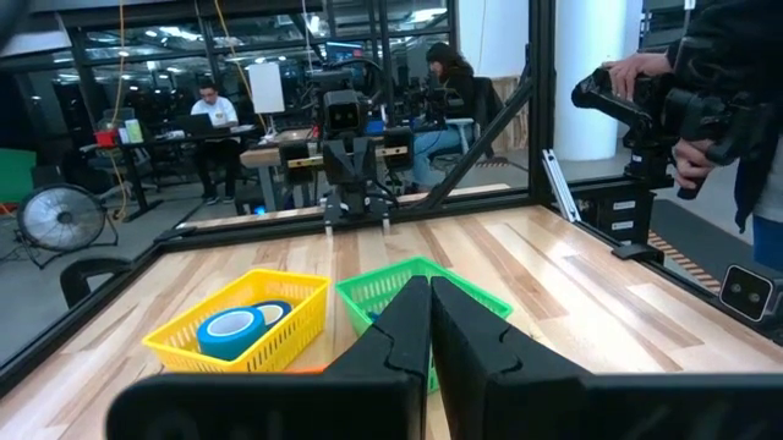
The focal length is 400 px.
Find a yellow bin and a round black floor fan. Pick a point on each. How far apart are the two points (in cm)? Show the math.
Yellow bin: pixel (297, 289), depth: about 45.0 cm
Round black floor fan: pixel (61, 214), depth: about 314.5 cm
Gap in the image plane: about 256.3 cm
Depth gap = 314.5 - 45.0 = 269.5 cm
Distance = sqrt(gap in the image plane^2 + depth gap^2) = sqrt(256.3^2 + 269.5^2) = 371.9 cm
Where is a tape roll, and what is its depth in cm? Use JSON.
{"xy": [233, 330], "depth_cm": 36.2}
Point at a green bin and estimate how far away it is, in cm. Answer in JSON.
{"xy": [368, 291], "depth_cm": 43.6}
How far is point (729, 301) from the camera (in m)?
0.388
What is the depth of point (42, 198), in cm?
307.3
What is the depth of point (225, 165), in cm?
378.6
